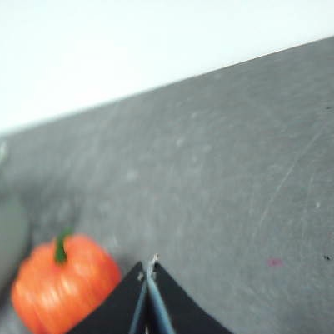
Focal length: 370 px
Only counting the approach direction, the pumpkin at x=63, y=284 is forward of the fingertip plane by 12 cm.
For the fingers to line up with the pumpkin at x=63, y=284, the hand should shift 6 cm left.
